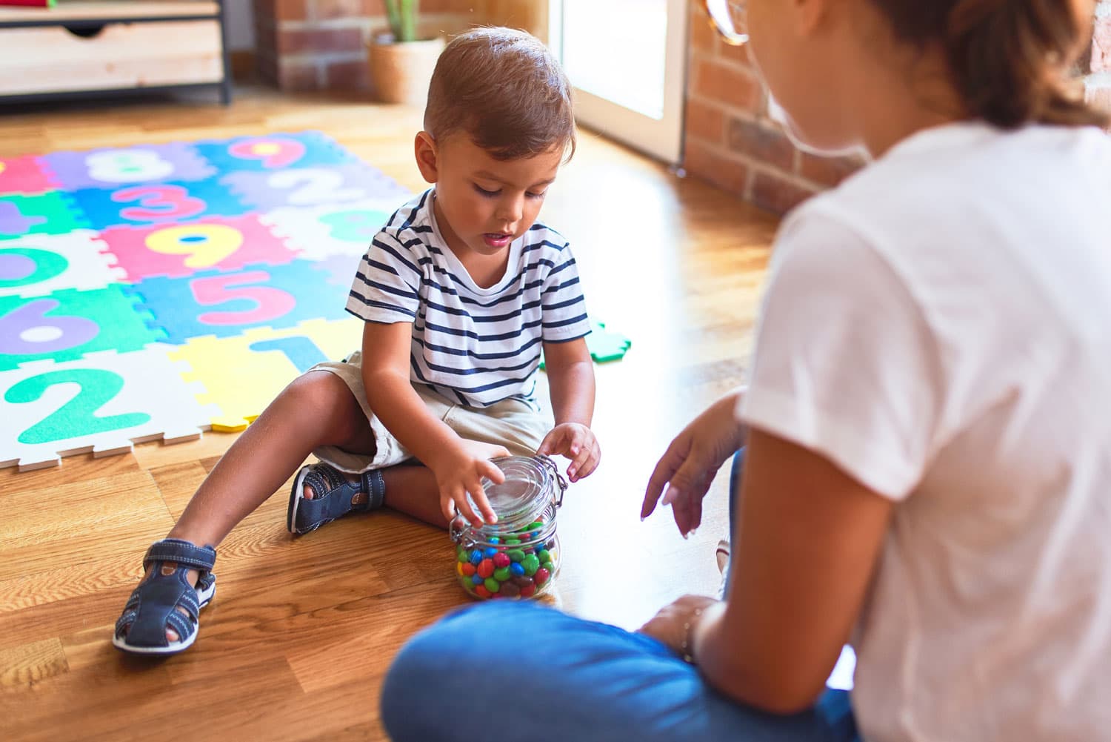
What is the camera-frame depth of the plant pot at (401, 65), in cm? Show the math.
Edge pixels: (367, 45), (445, 45)
Physical size across the line of sight: about 23.6 cm
Apparent size = 445 - 367 = 78 px
Focal length: about 1170 px
Depth = focal length * physical size / apparent size = 1170 * 23.6 / 78 = 354.0 cm
